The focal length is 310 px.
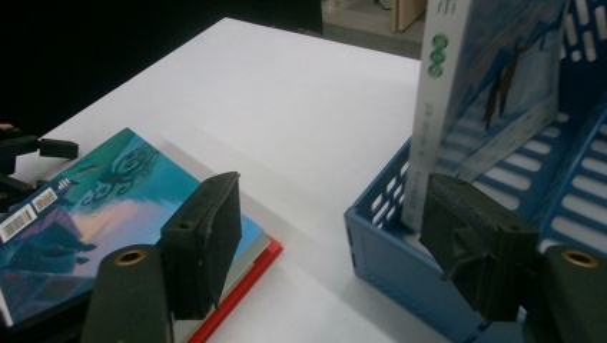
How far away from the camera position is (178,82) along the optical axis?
488mm

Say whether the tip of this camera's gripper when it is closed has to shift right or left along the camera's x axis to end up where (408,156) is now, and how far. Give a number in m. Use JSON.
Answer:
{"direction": "right", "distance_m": 0.058}

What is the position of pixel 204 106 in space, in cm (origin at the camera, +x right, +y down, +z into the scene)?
(-13.8, -9.1, 43.3)

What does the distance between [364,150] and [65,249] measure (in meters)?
0.287

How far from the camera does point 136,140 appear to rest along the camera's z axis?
0.338 meters

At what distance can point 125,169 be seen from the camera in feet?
1.020

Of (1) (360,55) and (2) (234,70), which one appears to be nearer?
(1) (360,55)

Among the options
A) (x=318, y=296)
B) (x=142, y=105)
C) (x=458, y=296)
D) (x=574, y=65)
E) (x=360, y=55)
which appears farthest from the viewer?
(x=142, y=105)

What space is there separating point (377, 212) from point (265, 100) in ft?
0.833

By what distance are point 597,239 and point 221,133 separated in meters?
0.366

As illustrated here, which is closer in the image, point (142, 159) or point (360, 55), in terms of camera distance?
point (142, 159)

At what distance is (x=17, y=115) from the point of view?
0.688 metres

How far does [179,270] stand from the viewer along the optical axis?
69 mm

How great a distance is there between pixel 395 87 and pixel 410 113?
0.049 metres

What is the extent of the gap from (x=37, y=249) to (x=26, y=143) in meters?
0.189

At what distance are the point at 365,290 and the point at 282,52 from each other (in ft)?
1.242

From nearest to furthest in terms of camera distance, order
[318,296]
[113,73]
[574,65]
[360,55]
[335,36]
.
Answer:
[318,296] < [574,65] < [360,55] < [113,73] < [335,36]

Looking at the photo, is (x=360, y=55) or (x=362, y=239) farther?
(x=360, y=55)

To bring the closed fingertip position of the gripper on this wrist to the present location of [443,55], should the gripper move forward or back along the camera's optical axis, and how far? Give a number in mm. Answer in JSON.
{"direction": "forward", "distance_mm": 26}

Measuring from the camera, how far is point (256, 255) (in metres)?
0.237

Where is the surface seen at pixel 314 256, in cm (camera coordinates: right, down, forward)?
(0.9, 7.1, 26.0)

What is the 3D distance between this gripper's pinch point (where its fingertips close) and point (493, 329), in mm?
115

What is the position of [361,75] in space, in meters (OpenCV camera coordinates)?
(0.076, -0.126, 0.404)

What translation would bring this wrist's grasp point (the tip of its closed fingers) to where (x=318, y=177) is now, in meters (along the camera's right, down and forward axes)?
(0.007, 0.000, 0.199)

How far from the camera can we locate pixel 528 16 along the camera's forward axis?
0.201 meters

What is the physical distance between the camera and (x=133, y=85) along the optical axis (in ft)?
1.690

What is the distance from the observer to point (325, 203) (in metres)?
0.291
